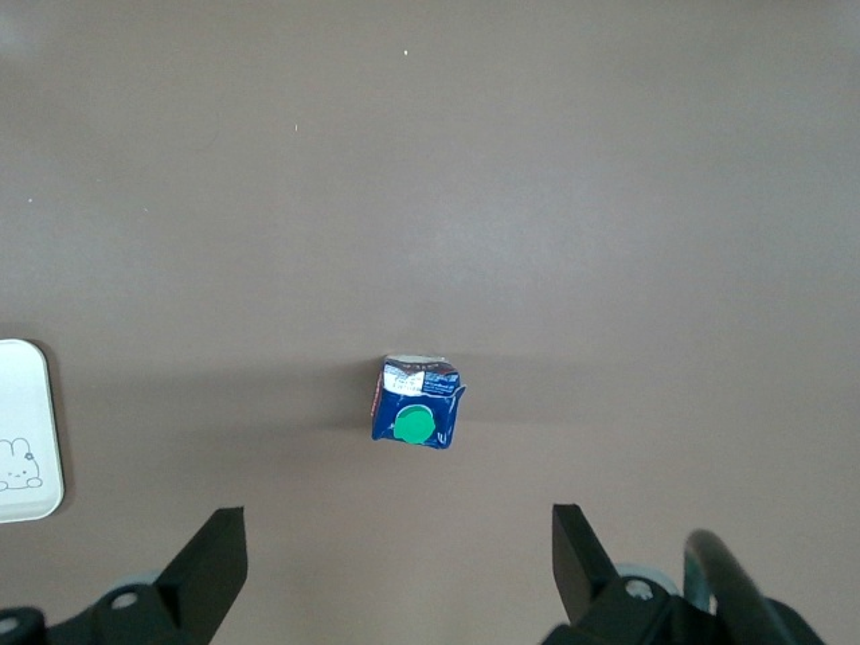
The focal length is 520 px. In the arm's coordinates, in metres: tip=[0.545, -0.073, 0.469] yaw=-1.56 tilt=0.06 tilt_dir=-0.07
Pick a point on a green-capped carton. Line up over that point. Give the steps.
Green-capped carton: at (417, 402)
Where the gripper would land: (415, 379)
Error right in the image ≈ 0.001 m
Error up in the image ≈ -0.019 m
Image right, in the arm's axes = (cos(yaw), sin(yaw)) = (cos(-1.56), sin(-1.56)) = (0.011, -1.000)
Image up, in the arm's axes = (-sin(yaw), cos(yaw)) = (1.000, 0.011)
Move = error right × image right + error up × image up = 0.001 × (0.011, -1.000) + (-0.019) × (1.000, 0.011) = (-0.019, -0.001) m
Goal = tip + move = (0.545, -0.073) + (-0.019, -0.001) = (0.526, -0.074) m
Length of the move = √((-0.019)² + (-0.001)²) = 0.019 m
Lined up before the move (within 0.02 m)? 0.019 < 0.02, so yes
